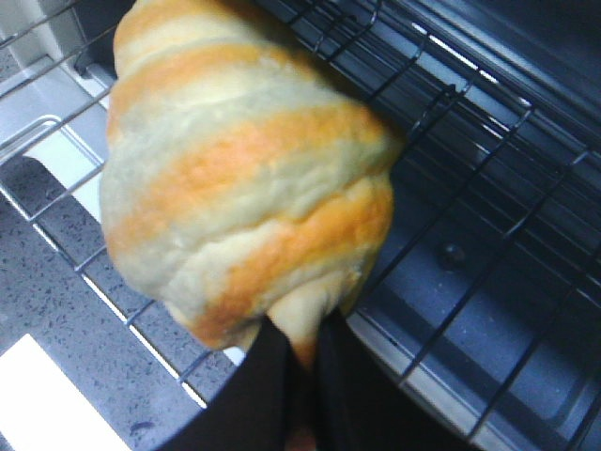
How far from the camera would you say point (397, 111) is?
0.774 ft

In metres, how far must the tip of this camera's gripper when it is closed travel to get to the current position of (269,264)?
0.030

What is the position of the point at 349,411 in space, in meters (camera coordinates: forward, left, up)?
(0.070, -0.007, -0.030)

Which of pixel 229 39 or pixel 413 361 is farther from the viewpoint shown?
pixel 413 361

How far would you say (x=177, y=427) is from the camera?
7.65 inches

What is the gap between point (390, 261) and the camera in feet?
0.663

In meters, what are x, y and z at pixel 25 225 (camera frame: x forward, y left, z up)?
(0.227, 0.136, -0.005)

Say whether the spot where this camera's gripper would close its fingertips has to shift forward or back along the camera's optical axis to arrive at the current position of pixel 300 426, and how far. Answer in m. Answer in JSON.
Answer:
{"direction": "back", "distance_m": 0.019}

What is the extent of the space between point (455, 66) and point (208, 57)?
174mm

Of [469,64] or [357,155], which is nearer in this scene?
[357,155]

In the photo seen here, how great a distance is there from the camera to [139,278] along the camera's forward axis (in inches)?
4.23

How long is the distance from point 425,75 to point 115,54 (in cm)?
16.7

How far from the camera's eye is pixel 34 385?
0.195 m

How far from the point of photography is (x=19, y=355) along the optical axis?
20.0 centimetres

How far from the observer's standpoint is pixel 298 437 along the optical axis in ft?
0.323

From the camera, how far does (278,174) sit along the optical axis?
9.9 cm

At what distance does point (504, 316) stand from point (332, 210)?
13.1 cm

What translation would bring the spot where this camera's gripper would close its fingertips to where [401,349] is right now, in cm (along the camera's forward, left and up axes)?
(6.7, -3.8, -2.1)

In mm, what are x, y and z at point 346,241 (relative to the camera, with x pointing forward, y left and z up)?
(105, -10, -6)

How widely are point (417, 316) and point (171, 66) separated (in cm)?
13.7

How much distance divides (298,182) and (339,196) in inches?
0.42

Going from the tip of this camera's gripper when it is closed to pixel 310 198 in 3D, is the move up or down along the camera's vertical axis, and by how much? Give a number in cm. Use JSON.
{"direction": "up", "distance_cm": 3.6}

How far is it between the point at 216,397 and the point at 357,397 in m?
0.023

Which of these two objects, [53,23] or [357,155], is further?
[53,23]

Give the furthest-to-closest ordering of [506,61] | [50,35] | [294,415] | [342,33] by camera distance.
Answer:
[342,33] → [506,61] → [50,35] → [294,415]

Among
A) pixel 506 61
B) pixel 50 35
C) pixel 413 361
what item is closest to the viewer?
pixel 413 361

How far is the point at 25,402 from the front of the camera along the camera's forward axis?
0.191 meters
